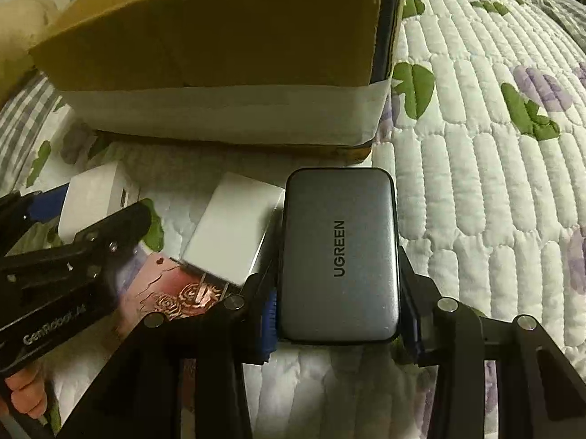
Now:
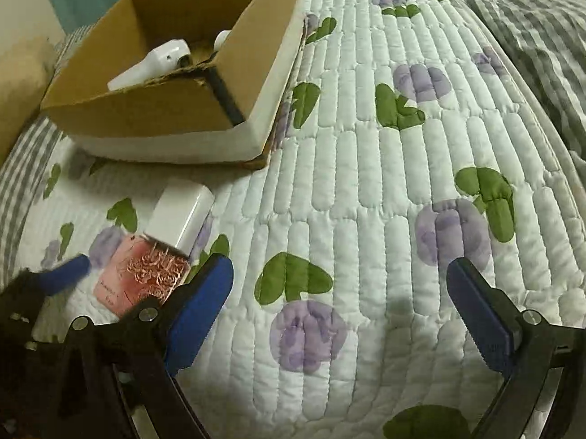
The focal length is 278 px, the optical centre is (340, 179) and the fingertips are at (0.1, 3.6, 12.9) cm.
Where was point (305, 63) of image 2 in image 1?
[400, 40]
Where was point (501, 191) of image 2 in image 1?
out of view
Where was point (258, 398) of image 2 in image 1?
out of view
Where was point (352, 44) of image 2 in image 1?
[455, 31]
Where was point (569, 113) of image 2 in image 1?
out of view
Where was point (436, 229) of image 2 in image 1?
[585, 255]
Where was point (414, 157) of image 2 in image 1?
[559, 174]
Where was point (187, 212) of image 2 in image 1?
[258, 227]
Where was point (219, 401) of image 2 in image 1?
out of view
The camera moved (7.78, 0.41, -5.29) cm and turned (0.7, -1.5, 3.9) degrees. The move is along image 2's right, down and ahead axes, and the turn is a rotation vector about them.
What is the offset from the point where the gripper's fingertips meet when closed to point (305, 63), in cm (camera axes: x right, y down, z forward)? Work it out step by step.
Same point in image 1: (400, 40)
Lens distortion: too large to triangulate
Estimated depth ≈ 24.0 cm
Right of the camera ≈ -3.3 cm
Down from the camera ≈ -10.8 cm
From the fingertips = (right, down, depth) - fingertips = (-3.3, -10.8, 24.0) - (0.1, 3.6, 12.9) = (-3.4, -14.4, 11.1) cm
Between the fingers? no
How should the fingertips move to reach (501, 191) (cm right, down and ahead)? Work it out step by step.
Same point in image 1: out of view, so can't triangulate
Estimated depth ≈ 13.8 cm
Right of the camera ≈ 9.1 cm
Down from the camera ≈ 0.7 cm
From the fingertips = (right, down, depth) - fingertips = (9.1, 0.7, 13.8) - (0.1, 3.6, 12.9) = (9.0, -2.9, 0.9) cm
Between the fingers? no
